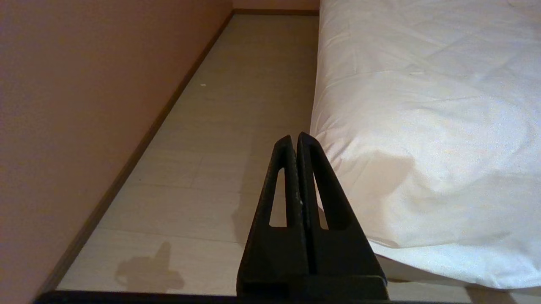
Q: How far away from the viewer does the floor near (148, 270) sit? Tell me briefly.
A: Close to 32.2 in.
